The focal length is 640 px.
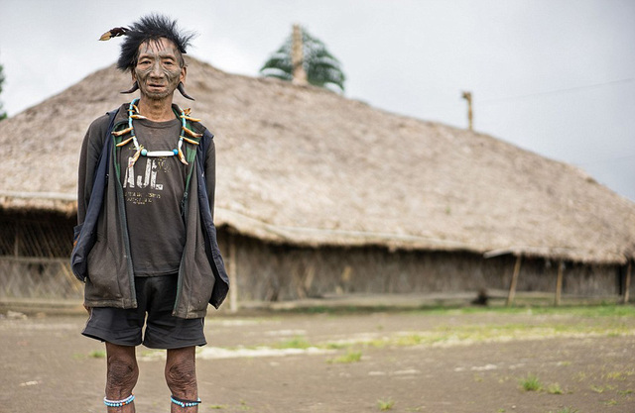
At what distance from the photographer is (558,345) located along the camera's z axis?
6508mm

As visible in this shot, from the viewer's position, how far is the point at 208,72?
15461 mm

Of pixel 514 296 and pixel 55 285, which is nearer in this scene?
pixel 55 285

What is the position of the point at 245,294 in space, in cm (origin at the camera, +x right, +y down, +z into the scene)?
(-127, 156, 1131)

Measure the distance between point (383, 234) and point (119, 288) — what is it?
1008cm

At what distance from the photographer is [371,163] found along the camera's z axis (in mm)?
15211

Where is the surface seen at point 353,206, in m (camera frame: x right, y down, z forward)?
(0.73, 0.00, 12.95)

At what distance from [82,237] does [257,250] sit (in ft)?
29.3

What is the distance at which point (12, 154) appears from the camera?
36.2 feet

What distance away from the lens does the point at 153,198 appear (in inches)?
104

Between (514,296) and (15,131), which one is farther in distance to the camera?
(514,296)

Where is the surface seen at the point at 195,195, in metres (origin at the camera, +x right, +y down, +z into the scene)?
(-0.51, -0.05, 2.69)

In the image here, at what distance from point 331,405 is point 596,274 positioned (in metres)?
15.0

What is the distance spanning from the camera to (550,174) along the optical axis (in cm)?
1992

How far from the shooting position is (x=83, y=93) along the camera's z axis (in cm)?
1304

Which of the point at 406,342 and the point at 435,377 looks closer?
the point at 435,377

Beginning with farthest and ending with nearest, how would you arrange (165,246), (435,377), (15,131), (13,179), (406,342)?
1. (15,131)
2. (13,179)
3. (406,342)
4. (435,377)
5. (165,246)

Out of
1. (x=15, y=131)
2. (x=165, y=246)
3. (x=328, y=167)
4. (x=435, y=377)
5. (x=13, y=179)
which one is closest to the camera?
(x=165, y=246)

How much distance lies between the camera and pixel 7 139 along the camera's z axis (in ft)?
38.3

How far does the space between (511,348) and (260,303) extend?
232 inches

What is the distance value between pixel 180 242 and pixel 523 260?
1393cm

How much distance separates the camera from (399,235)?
41.4 ft

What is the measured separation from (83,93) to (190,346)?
1160 centimetres
